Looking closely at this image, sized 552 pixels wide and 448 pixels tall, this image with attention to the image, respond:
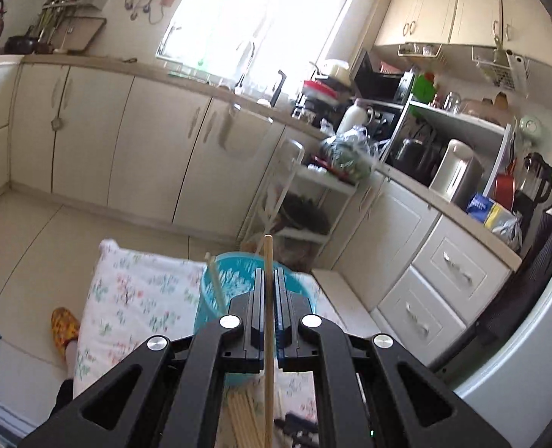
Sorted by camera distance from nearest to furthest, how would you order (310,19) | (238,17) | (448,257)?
(448,257), (238,17), (310,19)

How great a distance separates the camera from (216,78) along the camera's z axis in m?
1.280

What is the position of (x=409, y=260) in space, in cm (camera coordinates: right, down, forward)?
(49.6, 13.9, 75.8)

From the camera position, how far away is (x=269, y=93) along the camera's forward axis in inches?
55.38

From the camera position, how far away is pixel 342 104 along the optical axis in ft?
4.199

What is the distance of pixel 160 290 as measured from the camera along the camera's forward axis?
35.9 cm

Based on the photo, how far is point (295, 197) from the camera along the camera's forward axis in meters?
1.180

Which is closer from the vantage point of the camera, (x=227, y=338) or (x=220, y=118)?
(x=227, y=338)

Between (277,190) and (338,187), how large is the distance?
0.270 meters

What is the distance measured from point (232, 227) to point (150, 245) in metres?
0.448

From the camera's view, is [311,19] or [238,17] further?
[311,19]

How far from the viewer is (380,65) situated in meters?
1.349

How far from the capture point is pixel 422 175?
1.002 m

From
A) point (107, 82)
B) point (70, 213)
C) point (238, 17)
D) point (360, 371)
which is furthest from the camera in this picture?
point (238, 17)

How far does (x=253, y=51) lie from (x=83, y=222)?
1.430 metres

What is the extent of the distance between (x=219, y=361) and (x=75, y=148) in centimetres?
121.6

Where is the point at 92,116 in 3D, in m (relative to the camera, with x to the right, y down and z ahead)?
(-0.810, -0.475, 0.716)

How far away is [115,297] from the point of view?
11.47 inches

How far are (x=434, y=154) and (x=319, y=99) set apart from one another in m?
0.730

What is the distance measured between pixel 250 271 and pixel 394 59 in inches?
71.34

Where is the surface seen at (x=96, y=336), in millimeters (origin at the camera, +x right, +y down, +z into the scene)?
(-242, 158, 221)

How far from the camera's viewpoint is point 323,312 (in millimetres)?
494

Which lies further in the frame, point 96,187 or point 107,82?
point 96,187
